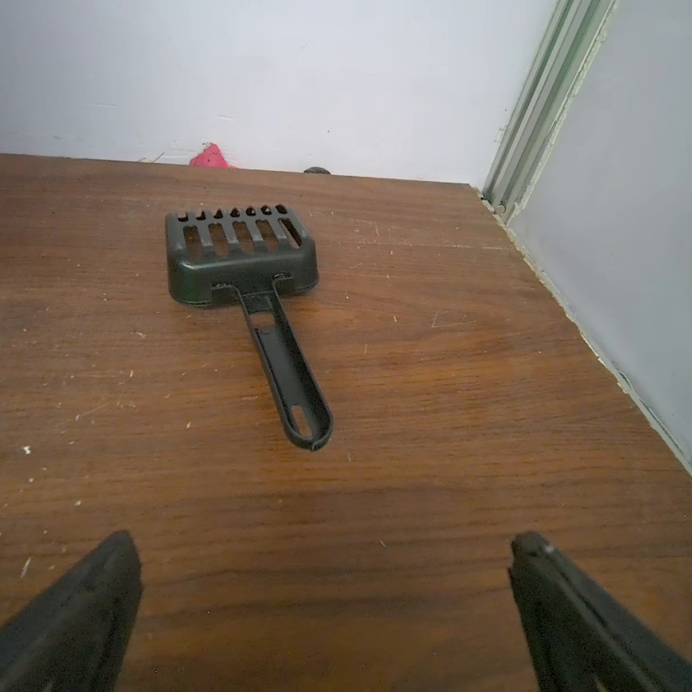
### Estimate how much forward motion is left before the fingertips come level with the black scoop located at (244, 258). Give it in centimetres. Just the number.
17.7

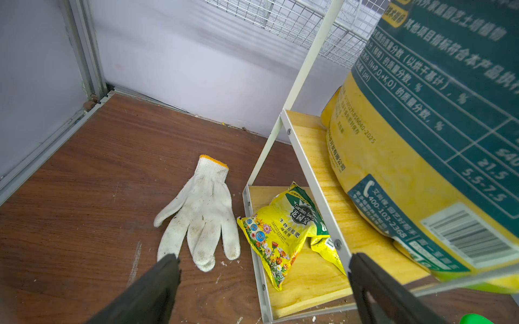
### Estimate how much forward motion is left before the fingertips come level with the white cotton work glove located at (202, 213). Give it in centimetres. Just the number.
17.5

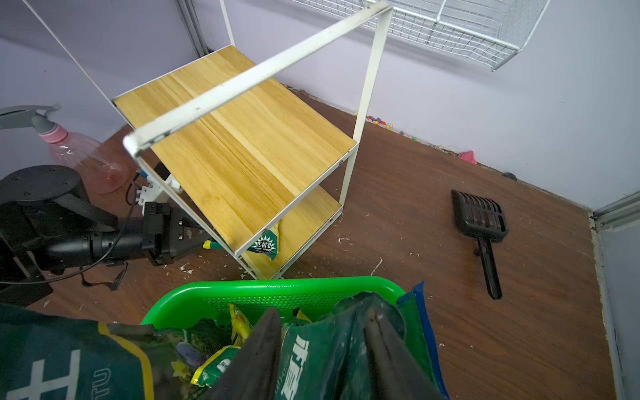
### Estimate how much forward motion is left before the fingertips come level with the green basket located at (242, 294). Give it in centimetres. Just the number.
16.4

